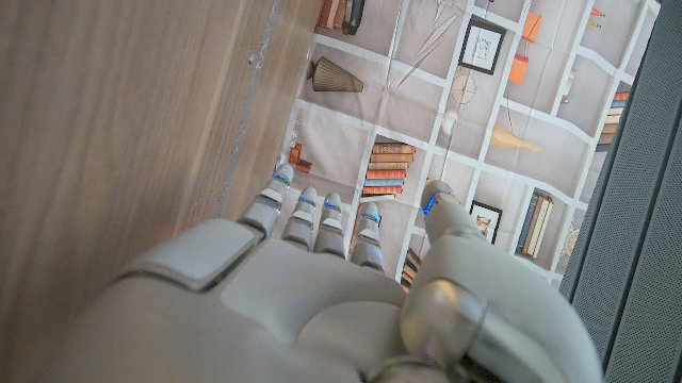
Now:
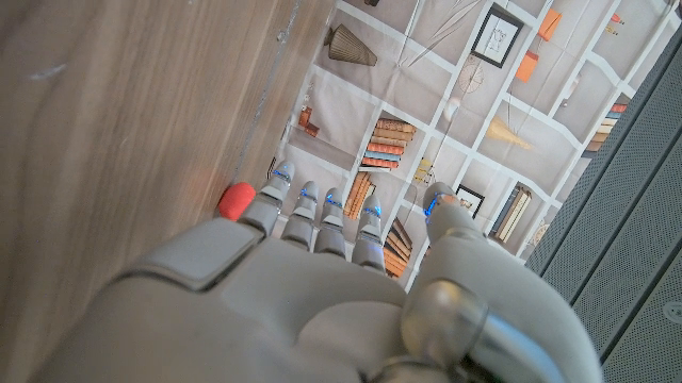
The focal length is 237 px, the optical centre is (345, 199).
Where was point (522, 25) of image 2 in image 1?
[505, 31]
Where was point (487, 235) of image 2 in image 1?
[513, 252]
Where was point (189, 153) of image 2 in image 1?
[125, 201]
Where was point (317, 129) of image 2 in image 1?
[309, 164]
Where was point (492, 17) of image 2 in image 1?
[474, 28]
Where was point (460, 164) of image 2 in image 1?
[469, 178]
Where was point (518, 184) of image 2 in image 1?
[536, 191]
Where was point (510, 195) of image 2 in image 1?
[530, 203]
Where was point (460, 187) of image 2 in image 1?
[474, 203]
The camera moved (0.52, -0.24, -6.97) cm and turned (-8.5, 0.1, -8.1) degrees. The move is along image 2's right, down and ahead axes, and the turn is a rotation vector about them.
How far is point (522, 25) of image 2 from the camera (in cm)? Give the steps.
Same point in image 1: (505, 31)
Lens distortion: small, but non-square pixels can throw off triangulation
Depth by eye ~ 60.2 cm
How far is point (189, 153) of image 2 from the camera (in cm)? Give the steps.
Same point in image 1: (125, 201)
Lens distortion: small
Without the rotation = (125, 201) rotated by (8.5, -0.1, 8.1) degrees = (124, 134)
Shift in x = 124 - 189 = -65 px
Pixels from centre = 124 - 345 = -221 px
Depth = (focal length * move right - pixels from centre * move ahead) / shift = (237 * 0.52 - (-221) * (-6.97)) / (-65) = (123.24 - 1540.37) / (-65) = -1417.13 / (-65) = 21.8 cm
